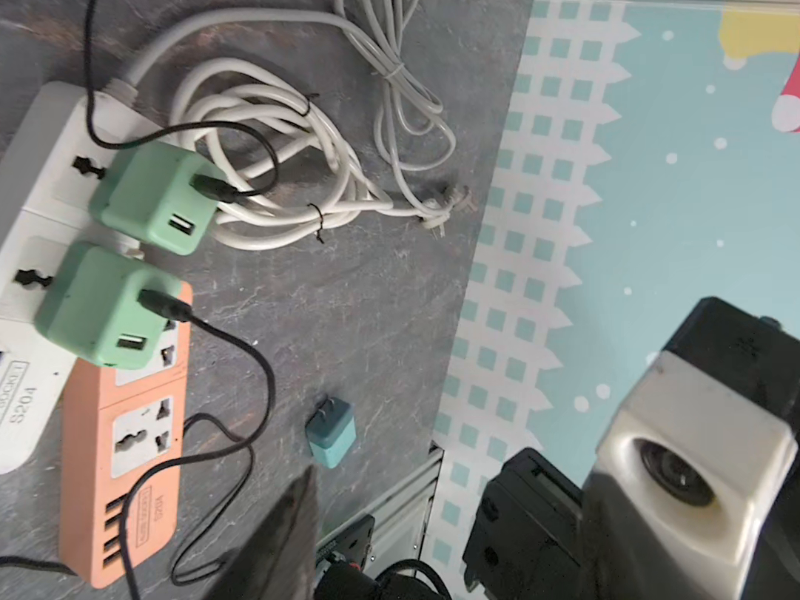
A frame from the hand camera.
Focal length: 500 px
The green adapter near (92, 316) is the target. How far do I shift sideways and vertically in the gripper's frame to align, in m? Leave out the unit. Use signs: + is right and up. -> (-0.144, -0.031)
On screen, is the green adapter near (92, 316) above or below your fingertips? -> above
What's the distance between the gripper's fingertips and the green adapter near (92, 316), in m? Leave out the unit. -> 0.179
